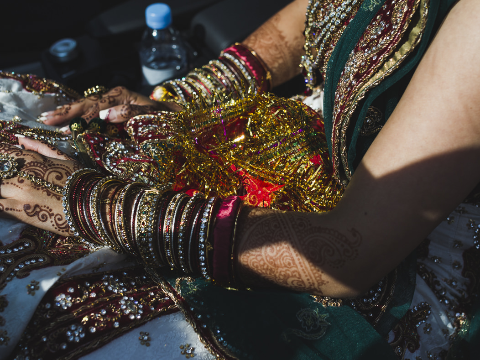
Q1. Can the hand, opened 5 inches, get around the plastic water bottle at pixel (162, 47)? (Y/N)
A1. Y.

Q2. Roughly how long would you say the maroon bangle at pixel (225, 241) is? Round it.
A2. Around 3 inches.

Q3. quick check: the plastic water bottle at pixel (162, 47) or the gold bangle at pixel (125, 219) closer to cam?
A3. The gold bangle.

